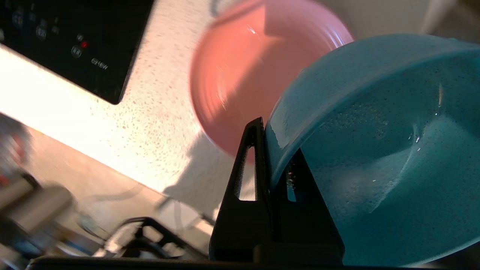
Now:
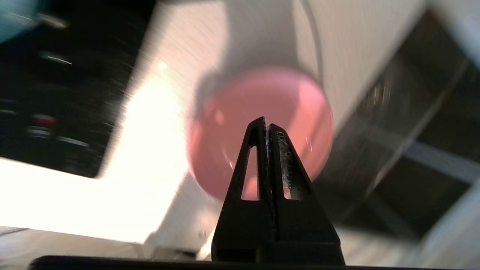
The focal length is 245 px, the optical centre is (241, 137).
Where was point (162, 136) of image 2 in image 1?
[176, 73]
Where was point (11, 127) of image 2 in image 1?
[61, 44]
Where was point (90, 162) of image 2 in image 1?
[113, 88]
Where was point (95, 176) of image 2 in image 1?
[116, 104]
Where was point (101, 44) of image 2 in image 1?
out of view
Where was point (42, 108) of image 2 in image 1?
[83, 30]
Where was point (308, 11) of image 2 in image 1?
out of view
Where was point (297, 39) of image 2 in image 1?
out of view
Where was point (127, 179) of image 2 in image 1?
[142, 113]
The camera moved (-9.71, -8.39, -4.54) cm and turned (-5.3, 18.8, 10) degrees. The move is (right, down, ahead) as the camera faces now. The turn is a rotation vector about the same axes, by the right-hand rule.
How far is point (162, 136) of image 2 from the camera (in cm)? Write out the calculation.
In image 1: (176, 73)
Lens distortion: small
Corrected for the turn = (176, 73) rotated by (5.3, -18.8, -10) degrees = (59, 57)
Shift in x = 59 - 162 = -103 px
Pixels from centre = 59 - 241 = -182 px
Depth = (focal length × move right - pixels from centre × move ahead) / shift = (245 × (-9.71) - (-182) × (-4.54)) / (-103) = (-2378.95 - 826.28) / (-103) = -3205.23 / (-103) = 31.1 cm
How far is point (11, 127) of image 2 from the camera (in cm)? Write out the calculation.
In image 1: (61, 44)
Lens distortion: small
Corrected for the turn = (61, 44) rotated by (5.3, -18.8, -10) degrees = (-152, 28)
Shift in x = -152 - 11 = -163 px
Pixels from centre = -152 - 241 = -393 px
Depth = (focal length × move right - pixels from centre × move ahead) / shift = (245 × (-9.71) - (-393) × (-4.54)) / (-163) = (-2378.95 - 1784.22) / (-163) = -4163.17 / (-163) = 25.5 cm
